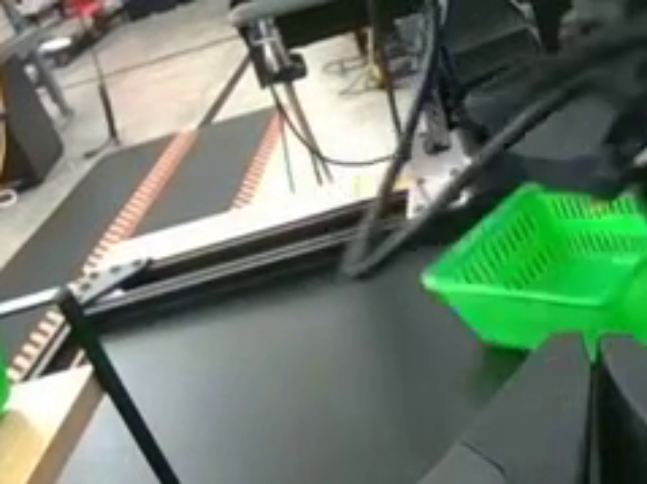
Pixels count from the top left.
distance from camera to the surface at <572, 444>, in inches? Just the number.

2.8

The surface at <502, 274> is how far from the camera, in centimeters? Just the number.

56.6

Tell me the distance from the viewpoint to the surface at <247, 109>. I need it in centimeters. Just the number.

381.2

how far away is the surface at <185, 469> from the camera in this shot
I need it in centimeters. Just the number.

54.3

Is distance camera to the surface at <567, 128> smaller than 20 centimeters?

nope

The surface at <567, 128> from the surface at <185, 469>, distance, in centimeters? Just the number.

31.3

